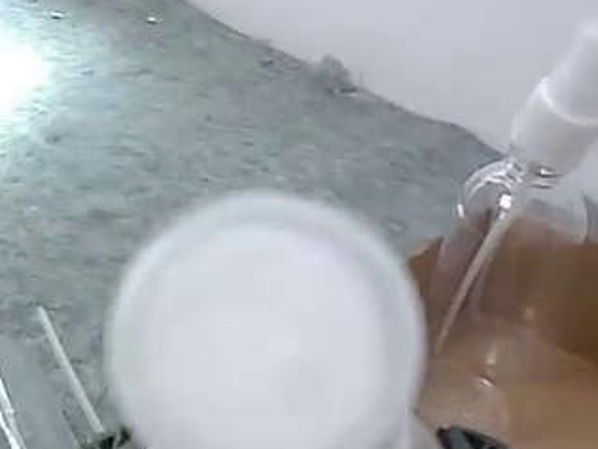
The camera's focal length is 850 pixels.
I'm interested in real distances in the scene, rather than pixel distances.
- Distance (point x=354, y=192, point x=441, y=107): 6.3 in
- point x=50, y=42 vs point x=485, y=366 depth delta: 7.6 in
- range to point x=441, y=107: 23.5 in
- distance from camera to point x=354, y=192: 18.4 in
